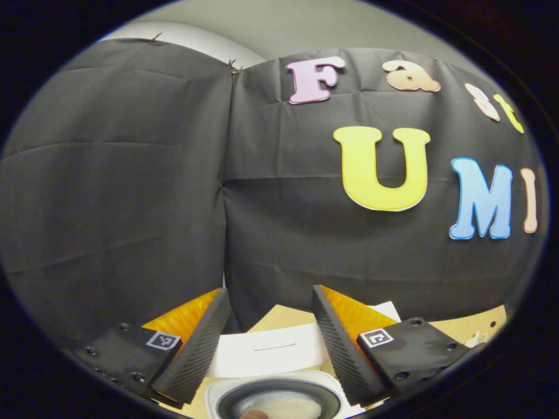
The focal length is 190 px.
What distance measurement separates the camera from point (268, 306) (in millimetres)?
800

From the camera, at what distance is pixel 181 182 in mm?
671

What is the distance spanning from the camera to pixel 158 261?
0.58m

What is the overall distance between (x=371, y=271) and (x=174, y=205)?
800 mm

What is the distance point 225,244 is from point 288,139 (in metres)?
0.62

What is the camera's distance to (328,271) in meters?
0.66

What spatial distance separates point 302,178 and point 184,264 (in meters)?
0.63

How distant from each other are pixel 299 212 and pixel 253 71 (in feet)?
3.02

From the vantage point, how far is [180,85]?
1.942ft

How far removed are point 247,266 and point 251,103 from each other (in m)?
0.93

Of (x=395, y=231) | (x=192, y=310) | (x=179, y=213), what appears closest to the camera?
(x=192, y=310)

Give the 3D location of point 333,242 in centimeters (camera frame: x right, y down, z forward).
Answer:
(19.7, 13.7, 64.5)

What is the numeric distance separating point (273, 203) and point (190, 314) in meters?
0.67

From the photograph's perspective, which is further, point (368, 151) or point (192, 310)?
point (368, 151)

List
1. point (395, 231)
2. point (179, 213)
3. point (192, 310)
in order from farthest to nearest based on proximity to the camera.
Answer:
point (179, 213), point (395, 231), point (192, 310)

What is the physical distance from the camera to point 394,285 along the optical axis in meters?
0.54

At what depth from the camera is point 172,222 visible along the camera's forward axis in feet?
2.11

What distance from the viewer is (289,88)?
69.1cm

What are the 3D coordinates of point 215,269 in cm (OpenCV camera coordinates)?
(-30.5, 32.8, 80.8)

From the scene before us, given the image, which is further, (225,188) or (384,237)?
(225,188)

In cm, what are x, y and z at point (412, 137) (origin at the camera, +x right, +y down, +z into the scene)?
(47.1, -28.5, 48.2)

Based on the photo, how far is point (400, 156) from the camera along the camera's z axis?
52.4cm

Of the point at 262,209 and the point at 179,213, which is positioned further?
the point at 262,209
